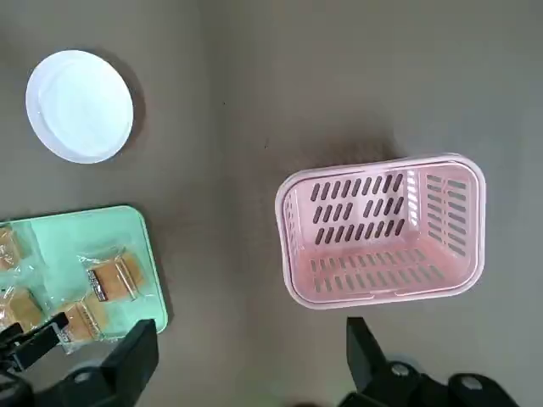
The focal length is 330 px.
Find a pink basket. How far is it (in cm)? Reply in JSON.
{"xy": [382, 232], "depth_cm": 59.5}
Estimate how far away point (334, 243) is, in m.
0.602
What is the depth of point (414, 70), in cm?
53.2
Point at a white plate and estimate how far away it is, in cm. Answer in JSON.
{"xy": [80, 109], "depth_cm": 56.6}
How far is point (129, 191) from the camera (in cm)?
60.0
